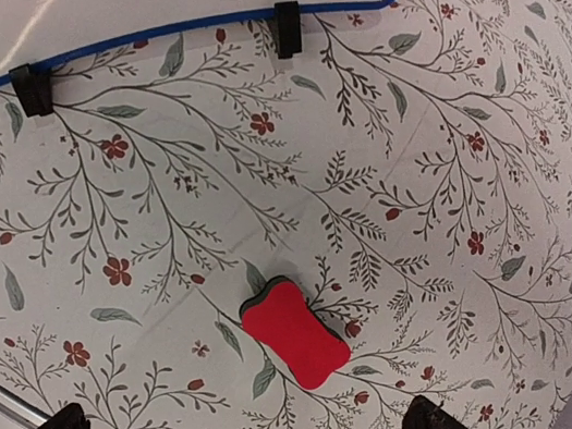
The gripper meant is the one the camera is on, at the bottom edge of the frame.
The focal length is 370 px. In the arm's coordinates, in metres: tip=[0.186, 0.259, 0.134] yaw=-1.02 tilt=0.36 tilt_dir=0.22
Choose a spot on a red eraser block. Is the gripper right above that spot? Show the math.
Red eraser block: pixel (277, 318)
Where the gripper would land: (218, 302)
Error right in the image: about 0.031 m
Error up in the image: about -0.006 m
Image right, in the arm's axes = (cos(yaw), sin(yaw)) = (cos(-1.02), sin(-1.02)) = (0.523, -0.852)
Image up, in the arm's axes = (-sin(yaw), cos(yaw)) = (0.852, 0.523)
Move = error right * image right + error up * image up = 0.031 * (0.523, -0.852) + (-0.006) * (0.852, 0.523) = (0.011, -0.030) m
Goal = tip + move = (0.186, 0.259) + (0.011, -0.030) = (0.197, 0.229) m
Distance to move = sqrt(0.011^2 + (-0.030)^2) = 0.032 m
Lined up (within 0.02 m)? 0.032 >= 0.02, so no
